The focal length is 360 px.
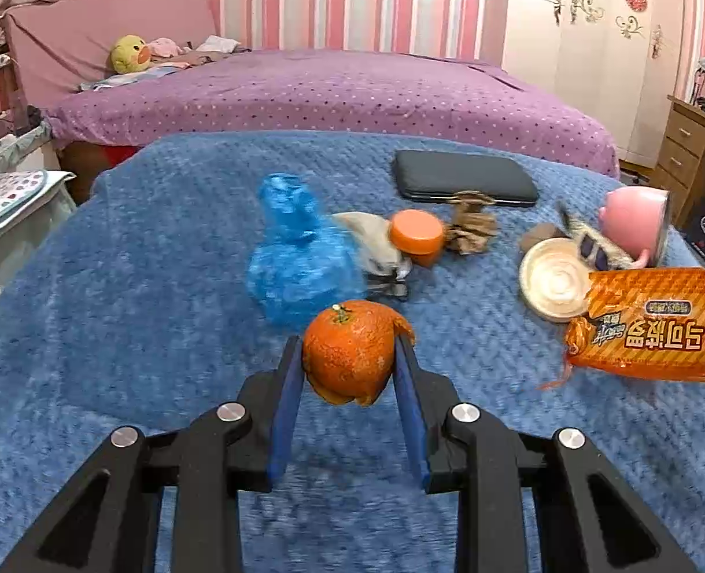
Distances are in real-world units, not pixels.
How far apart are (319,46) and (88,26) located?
181.2cm

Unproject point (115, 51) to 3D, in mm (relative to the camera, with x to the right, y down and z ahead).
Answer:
(-1185, -1143, 1194)

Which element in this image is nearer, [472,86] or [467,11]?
[472,86]

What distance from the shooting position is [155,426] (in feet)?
0.483

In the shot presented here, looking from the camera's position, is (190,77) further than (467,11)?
No

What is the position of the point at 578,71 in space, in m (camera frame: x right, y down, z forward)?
(1.543, -1.407, 1.727)

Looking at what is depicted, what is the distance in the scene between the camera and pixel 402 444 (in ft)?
0.508

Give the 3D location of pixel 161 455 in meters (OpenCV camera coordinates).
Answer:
(-0.043, 0.039, 0.066)

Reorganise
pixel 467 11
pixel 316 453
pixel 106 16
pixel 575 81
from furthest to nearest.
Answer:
1. pixel 467 11
2. pixel 575 81
3. pixel 106 16
4. pixel 316 453

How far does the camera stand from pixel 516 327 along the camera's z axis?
212mm

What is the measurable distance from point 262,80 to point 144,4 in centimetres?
148.7

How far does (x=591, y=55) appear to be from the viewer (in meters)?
1.627

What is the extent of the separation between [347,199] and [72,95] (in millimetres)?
1502

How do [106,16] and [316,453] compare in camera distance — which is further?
[106,16]

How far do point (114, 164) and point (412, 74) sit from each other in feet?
3.677

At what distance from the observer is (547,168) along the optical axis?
390 mm

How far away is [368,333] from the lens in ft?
0.363

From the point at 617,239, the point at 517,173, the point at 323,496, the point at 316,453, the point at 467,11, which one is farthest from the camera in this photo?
the point at 467,11

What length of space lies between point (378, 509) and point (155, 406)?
11.8 centimetres

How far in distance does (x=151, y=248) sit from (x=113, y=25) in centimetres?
196.5

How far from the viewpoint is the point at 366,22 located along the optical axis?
2.198 m

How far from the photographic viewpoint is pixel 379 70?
119.4 centimetres

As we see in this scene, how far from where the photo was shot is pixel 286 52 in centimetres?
189.7
